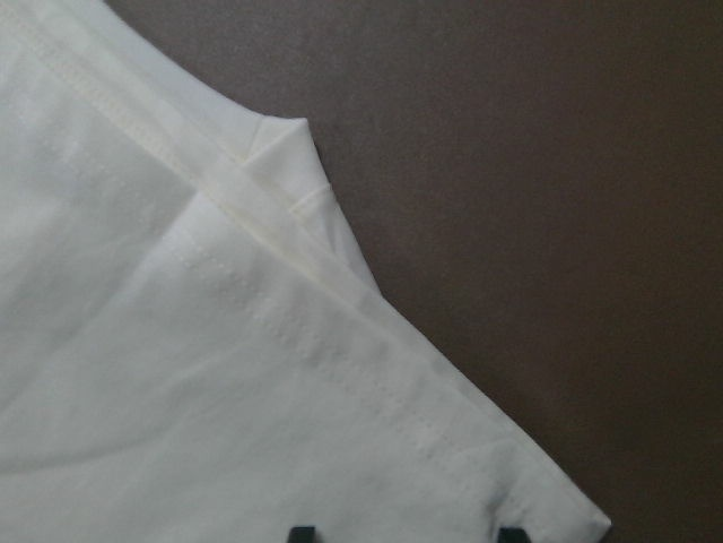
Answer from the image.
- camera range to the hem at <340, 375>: 6.1 inches.
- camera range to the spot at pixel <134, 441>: 6.2 inches.
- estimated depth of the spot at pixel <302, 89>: 6.8 inches.
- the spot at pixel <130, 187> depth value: 6.5 inches.
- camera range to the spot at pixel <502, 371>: 6.2 inches.
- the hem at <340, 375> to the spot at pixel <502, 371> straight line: 1.9 inches.
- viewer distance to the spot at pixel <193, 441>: 6.1 inches.
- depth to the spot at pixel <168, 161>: 6.5 inches.
